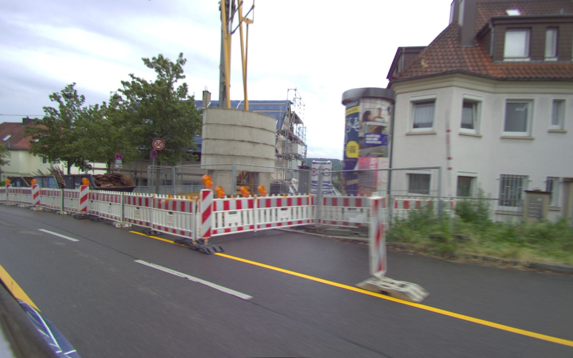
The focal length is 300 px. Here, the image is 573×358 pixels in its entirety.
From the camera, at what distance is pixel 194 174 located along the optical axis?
26.4m

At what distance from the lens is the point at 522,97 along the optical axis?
1178cm

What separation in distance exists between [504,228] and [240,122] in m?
9.03

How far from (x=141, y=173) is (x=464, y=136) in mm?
24260

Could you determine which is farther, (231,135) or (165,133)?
(165,133)

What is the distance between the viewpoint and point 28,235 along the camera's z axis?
27.1 feet

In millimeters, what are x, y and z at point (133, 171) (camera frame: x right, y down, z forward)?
(-14418, -617, 28907)

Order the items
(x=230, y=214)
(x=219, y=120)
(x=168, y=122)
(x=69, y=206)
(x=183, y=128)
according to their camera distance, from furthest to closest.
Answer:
1. (x=168, y=122)
2. (x=183, y=128)
3. (x=69, y=206)
4. (x=219, y=120)
5. (x=230, y=214)

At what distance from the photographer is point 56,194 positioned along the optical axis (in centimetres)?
1395

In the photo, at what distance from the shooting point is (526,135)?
38.6 feet

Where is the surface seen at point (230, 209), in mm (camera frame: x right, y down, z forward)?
(-1323, 788, 7683)

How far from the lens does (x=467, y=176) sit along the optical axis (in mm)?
11799

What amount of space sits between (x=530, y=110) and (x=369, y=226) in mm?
9118

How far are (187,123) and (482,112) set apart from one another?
1388 cm

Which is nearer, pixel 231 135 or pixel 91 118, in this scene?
pixel 231 135

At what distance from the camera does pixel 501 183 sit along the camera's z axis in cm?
1214

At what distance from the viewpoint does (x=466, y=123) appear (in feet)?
39.7

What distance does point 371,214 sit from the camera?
406 centimetres

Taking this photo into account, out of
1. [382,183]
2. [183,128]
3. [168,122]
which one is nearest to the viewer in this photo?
[382,183]

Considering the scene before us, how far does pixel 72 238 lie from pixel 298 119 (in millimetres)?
24147

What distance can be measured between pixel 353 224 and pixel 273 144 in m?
5.84

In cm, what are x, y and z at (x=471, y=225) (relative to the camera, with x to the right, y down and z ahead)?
(432, 105, 679)

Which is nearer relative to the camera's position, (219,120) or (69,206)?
(219,120)
